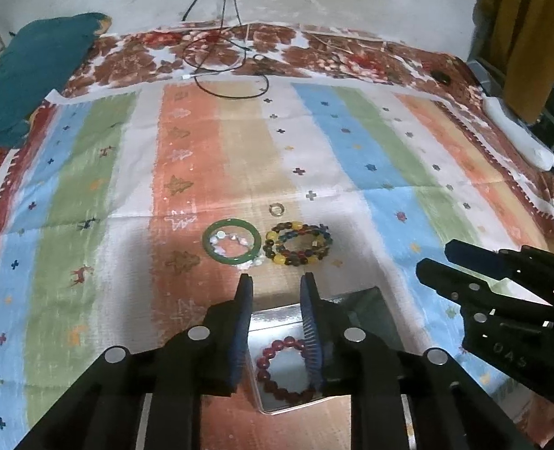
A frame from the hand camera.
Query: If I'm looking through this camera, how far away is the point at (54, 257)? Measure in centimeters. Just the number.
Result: 28.2
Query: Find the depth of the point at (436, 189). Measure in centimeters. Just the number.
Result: 47.8
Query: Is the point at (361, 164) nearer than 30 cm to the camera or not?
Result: no
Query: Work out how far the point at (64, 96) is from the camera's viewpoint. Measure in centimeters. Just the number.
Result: 50.8
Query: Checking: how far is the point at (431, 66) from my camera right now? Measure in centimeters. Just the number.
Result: 88.3
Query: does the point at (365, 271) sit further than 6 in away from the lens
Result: yes
